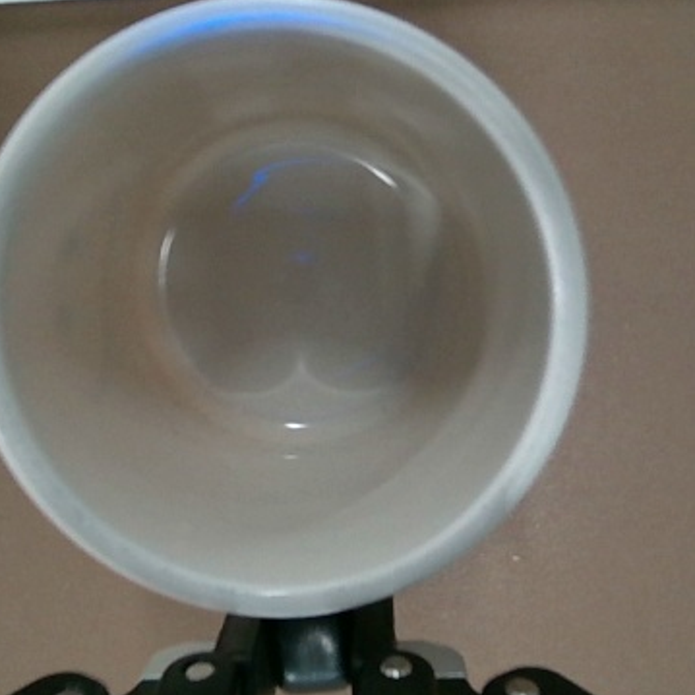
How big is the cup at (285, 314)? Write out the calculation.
Physical size ~ 9.9 cm
Edges: (53, 82), (495, 524)
Apparent size = sqrt((495 - 53)**2 + (524 - 82)**2) = 625 px
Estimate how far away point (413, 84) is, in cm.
13.2
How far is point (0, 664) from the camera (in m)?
0.209
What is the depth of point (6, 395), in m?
0.117
